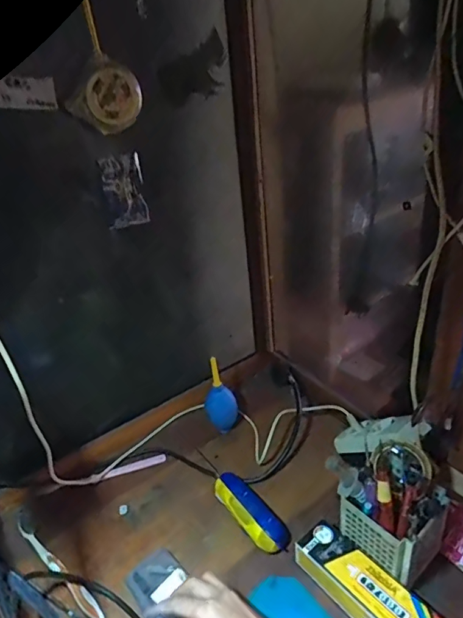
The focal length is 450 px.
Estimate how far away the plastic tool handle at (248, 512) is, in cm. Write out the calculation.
Edge pixels: (221, 474), (284, 550)
Real span ~ 12.5 cm
Span in the image = sqrt((284 - 221)**2 + (550 - 474)**2) = 99 px
Depth = focal length * real span / span in the image = 450 * 12.5 / 99 = 56.8 cm
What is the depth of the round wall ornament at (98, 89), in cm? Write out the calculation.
Edge pixels: (80, 79), (138, 114)
Real span ~ 7.3 cm
Span in the image = sqrt((138 - 80)**2 + (114 - 79)**2) = 68 px
Depth = focal length * real span / span in the image = 450 * 7.3 / 68 = 48.3 cm
